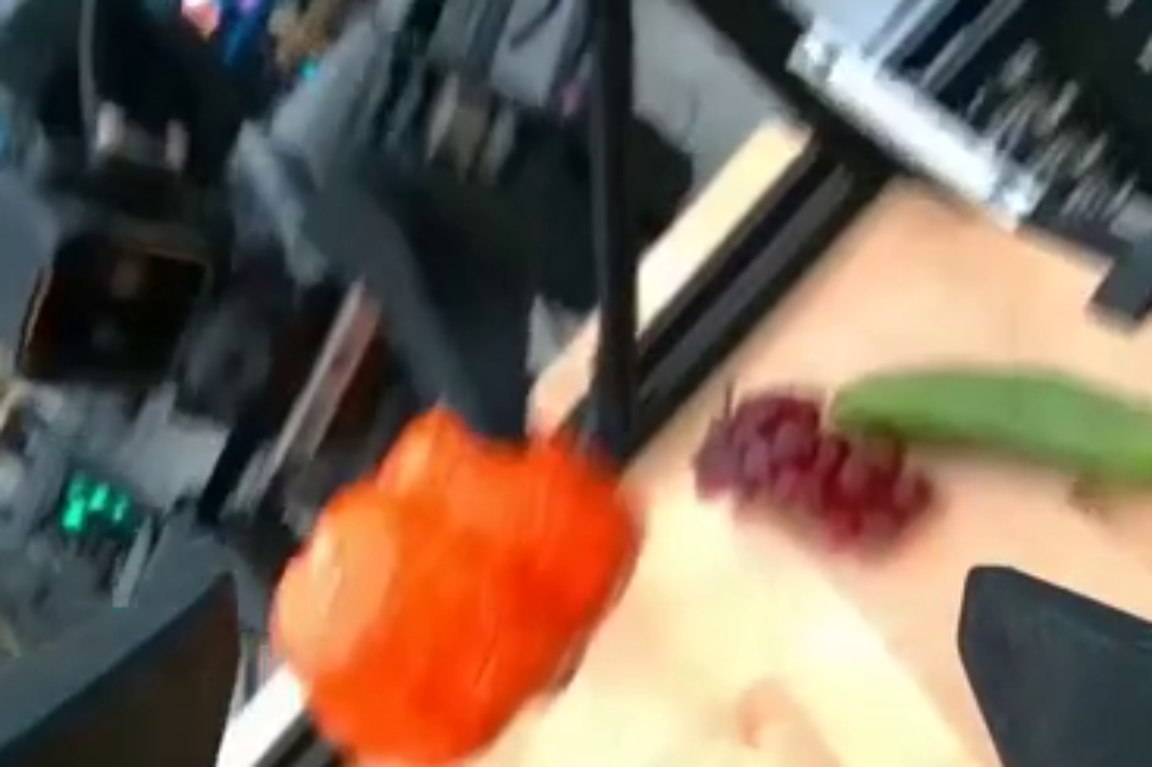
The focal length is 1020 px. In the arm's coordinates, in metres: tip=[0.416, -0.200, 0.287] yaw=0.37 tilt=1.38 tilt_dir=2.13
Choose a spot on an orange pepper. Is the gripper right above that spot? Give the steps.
Orange pepper: at (449, 577)
Where the gripper would land: below the image
Gap right in the image ≈ -0.054 m
Gap up in the image ≈ 0.058 m
Image right, in the arm's axes = (cos(yaw), sin(yaw)) = (cos(0.37), sin(0.37)) = (0.932, 0.362)
Image up, in the arm's axes = (-sin(yaw), cos(yaw)) = (-0.362, 0.932)
Move = gap right × image right + gap up × image up = -0.054 × (0.932, 0.362) + 0.058 × (-0.362, 0.932) = (-0.071, 0.035) m
Goal = tip + move = (0.416, -0.200) + (-0.071, 0.035) = (0.345, -0.165) m
Length of the move = √((-0.071)² + 0.035²) = 0.079 m
Lined up (within 0.02 m)? 0.079 ≥ 0.02, so no
